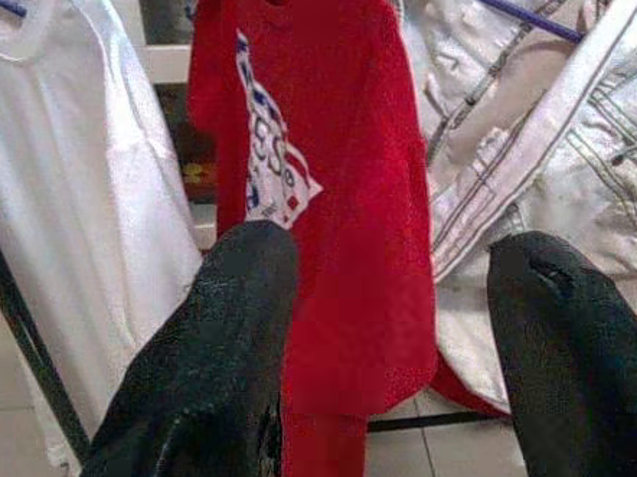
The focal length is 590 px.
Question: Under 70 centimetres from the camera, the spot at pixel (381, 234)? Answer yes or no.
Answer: Yes

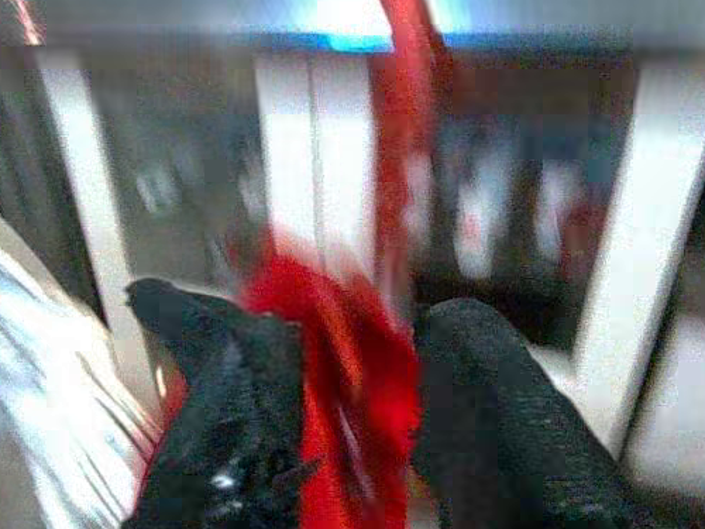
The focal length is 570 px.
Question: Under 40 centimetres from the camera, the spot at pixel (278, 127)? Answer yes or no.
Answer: No

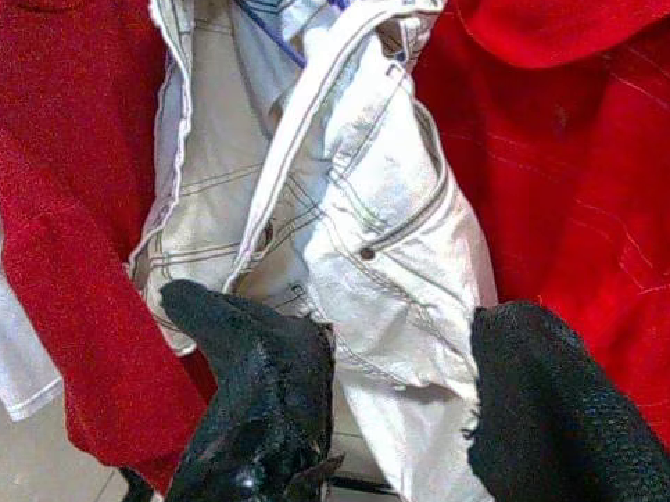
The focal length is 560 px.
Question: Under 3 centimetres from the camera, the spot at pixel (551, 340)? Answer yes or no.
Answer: No

